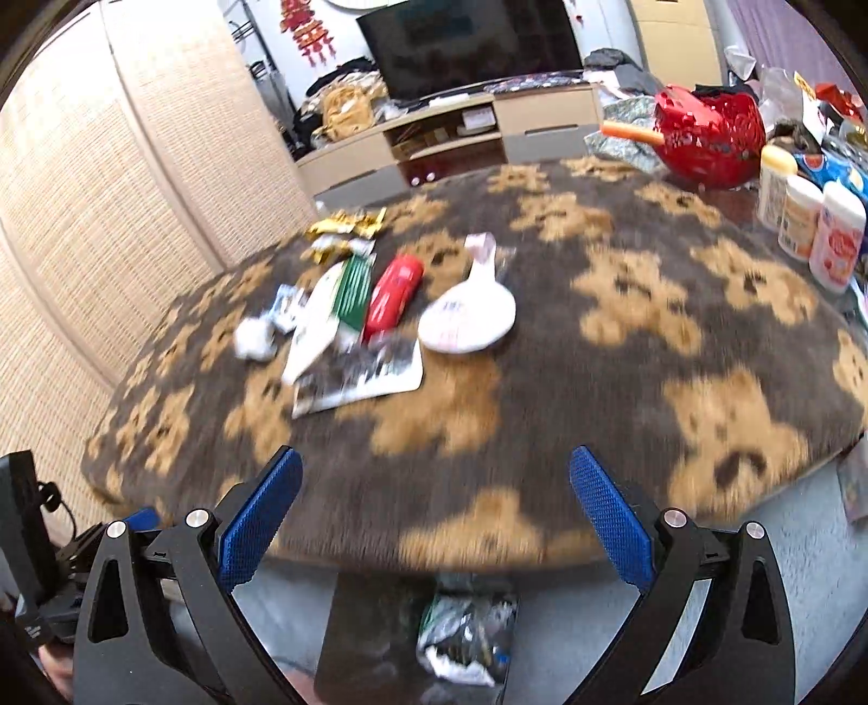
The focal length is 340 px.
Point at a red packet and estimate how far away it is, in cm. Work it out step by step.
Location: (394, 296)
Edge pixels: (373, 290), (405, 308)
Apparent span = √((405 - 373)² + (308 - 290)²) = 37 px
Physical span ≈ 3.2 cm
Distance from the camera = focal length × physical span / apparent span = 340 × 3.2 / 37 = 29.4 cm
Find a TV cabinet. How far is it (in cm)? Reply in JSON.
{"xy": [451, 130], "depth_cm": 133.3}
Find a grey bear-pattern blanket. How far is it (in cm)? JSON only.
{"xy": [597, 380], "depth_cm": 18.2}
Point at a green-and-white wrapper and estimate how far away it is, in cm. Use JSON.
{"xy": [337, 309], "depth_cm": 23.3}
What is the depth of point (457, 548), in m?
0.15
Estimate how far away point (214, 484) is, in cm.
22.3
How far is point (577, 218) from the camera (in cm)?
31.1
